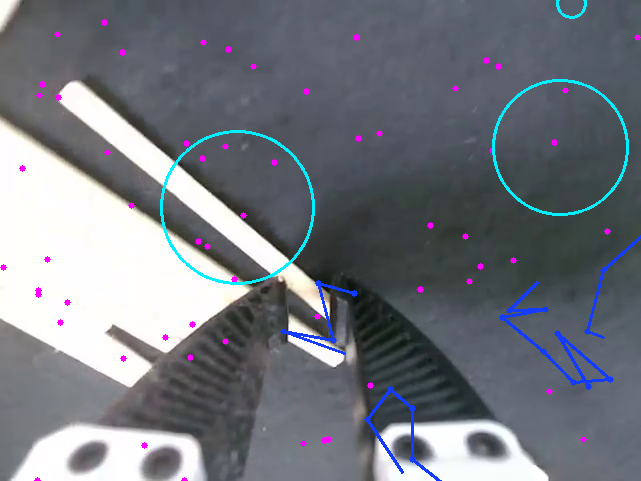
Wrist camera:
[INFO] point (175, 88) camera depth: 10.2 centimetres.
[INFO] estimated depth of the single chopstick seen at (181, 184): 11.4 centimetres.
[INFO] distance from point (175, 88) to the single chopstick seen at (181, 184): 2.4 centimetres.
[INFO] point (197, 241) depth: 12.3 centimetres.
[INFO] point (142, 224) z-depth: 12.1 centimetres.
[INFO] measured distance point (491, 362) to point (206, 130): 10.6 centimetres.
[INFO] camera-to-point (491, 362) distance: 13.8 centimetres.
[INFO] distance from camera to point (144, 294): 13.4 centimetres.
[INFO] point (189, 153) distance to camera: 11.0 centimetres.
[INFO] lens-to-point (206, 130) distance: 10.6 centimetres.
